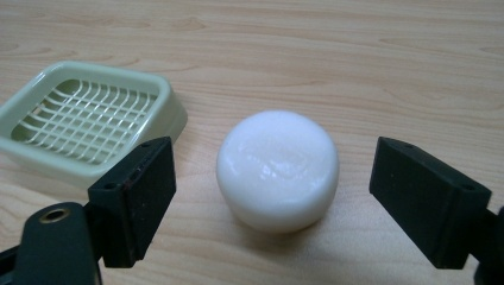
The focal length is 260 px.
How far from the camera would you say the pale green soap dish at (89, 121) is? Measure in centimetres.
around 19.2 cm

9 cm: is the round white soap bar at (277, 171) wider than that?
no

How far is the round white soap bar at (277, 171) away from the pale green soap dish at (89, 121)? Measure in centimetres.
around 15.2 cm

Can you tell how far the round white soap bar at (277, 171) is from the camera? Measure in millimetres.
around 125 mm

